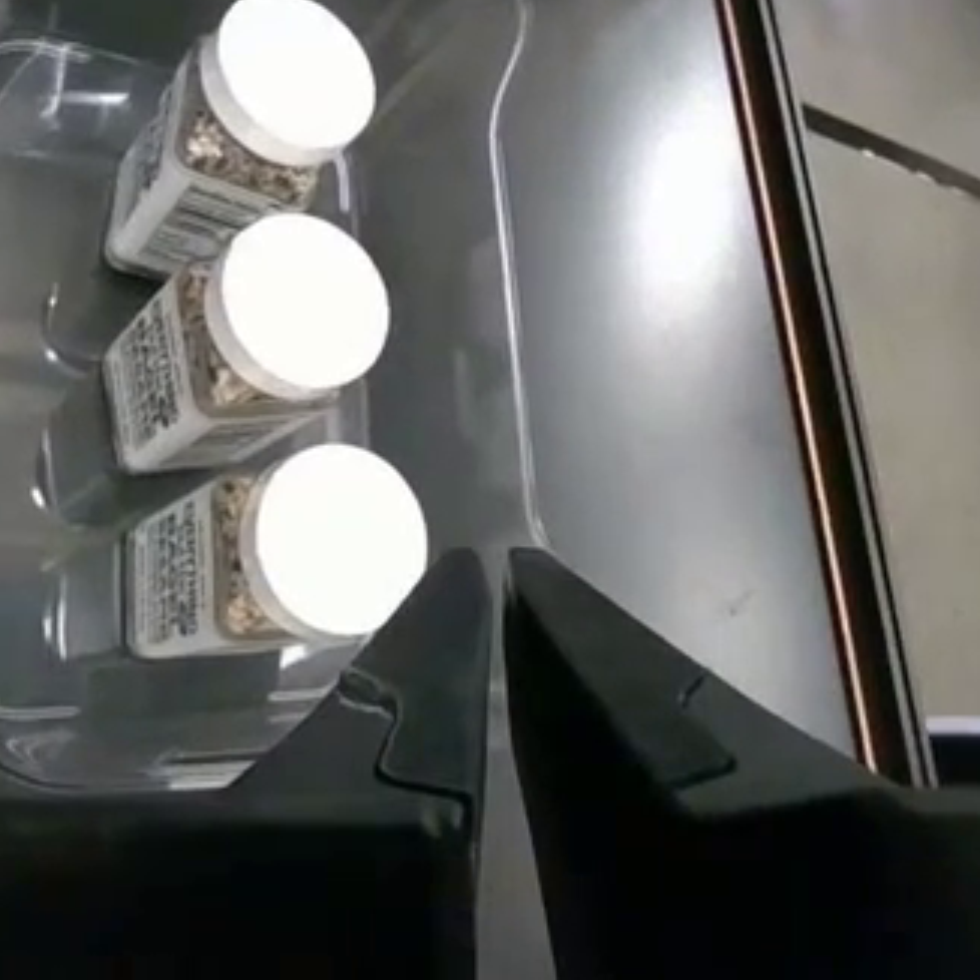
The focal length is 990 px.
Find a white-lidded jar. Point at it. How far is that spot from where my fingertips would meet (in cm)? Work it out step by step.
Where the fingertips would meet: at (519, 601), depth: about 10.9 cm
White-lidded jar: at (266, 106), depth: about 25.3 cm
Ahead = object depth - fingertip depth = 25.3 - 10.9 = 14.4 cm
Right of the fingertips: about -5.1 cm
Down from the fingertips: about -10.3 cm
Total distance = sqrt(ahead^2 + right^2 + down^2) = sqrt(14.4^2 + (-5.1)^2 + (-10.3)^2) = 18.4 cm
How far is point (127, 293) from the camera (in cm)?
33.7
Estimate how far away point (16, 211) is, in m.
0.323
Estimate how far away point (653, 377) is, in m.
0.471
